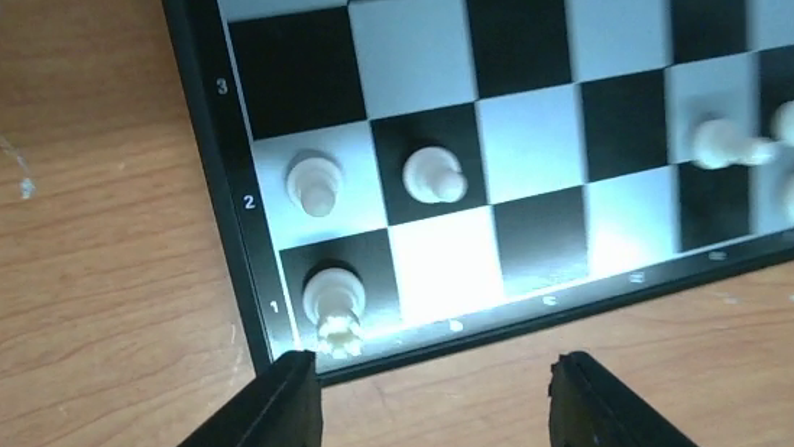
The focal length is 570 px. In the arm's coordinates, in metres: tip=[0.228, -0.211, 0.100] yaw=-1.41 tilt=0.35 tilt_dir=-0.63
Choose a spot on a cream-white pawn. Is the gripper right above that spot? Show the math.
Cream-white pawn: at (336, 295)
Where the gripper would land: (373, 255)
Error right in the image ≈ -0.012 m
Error up in the image ≈ -0.009 m
Image right, in the arm's axes = (cos(yaw), sin(yaw)) = (cos(-1.41), sin(-1.41)) = (0.160, -0.987)
Image up, in the arm's axes = (-sin(yaw), cos(yaw)) = (0.987, 0.160)
Move = error right × image right + error up × image up = -0.012 × (0.160, -0.987) + (-0.009) × (0.987, 0.160) = (-0.011, 0.010) m
Goal = tip + move = (0.228, -0.211) + (-0.011, 0.010) = (0.217, -0.201) m
Distance to move = √((-0.011)² + 0.010²) = 0.015 m
Lined up (within 0.02 m)? 0.015 < 0.02, so yes
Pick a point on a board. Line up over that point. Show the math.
Board: at (535, 5)
Where the gripper would land: (373, 255)
Error right in the image ≈ 0.048 m
Error up in the image ≈ 0.071 m
Image right, in the arm's axes = (cos(yaw), sin(yaw)) = (cos(-1.41), sin(-1.41)) = (0.160, -0.987)
Image up, in the arm's axes = (-sin(yaw), cos(yaw)) = (0.987, 0.160)
Move = error right × image right + error up × image up = 0.048 × (0.160, -0.987) + 0.071 × (0.987, 0.160) = (0.078, -0.036) m
Goal = tip + move = (0.228, -0.211) + (0.078, -0.036) = (0.306, -0.247) m
Distance to move = √(0.078² + (-0.036)²) = 0.086 m
Lined up before the move (within 0.02 m)? 0.086 ≥ 0.02, so no
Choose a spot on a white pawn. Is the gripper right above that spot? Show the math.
White pawn: at (431, 172)
Where the gripper would land: (373, 255)
Error right in the image ≈ 0.016 m
Error up in the image ≈ 0.025 m
Image right, in the arm's axes = (cos(yaw), sin(yaw)) = (cos(-1.41), sin(-1.41)) = (0.160, -0.987)
Image up, in the arm's axes = (-sin(yaw), cos(yaw)) = (0.987, 0.160)
Move = error right × image right + error up × image up = 0.016 × (0.160, -0.987) + 0.025 × (0.987, 0.160) = (0.027, -0.012) m
Goal = tip + move = (0.228, -0.211) + (0.027, -0.012) = (0.255, -0.223) m
Distance to move = √(0.027² + (-0.012)²) = 0.030 m
Lined up (within 0.02 m)? 0.030 ≥ 0.02, so no
